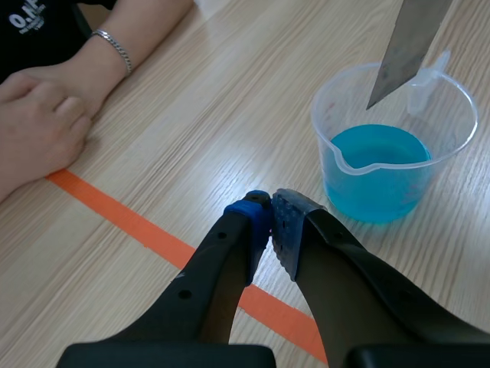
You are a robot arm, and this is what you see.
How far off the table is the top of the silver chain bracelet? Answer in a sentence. It reaches 5.7 cm.
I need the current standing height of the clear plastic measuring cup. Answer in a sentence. Its top is 8.6 cm up.
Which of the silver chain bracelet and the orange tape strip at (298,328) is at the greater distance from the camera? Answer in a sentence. It's the silver chain bracelet.
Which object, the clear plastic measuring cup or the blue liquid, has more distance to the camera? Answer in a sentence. The blue liquid lies farther out.
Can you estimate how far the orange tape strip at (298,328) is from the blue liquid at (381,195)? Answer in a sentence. My estimate is 10.3 cm.
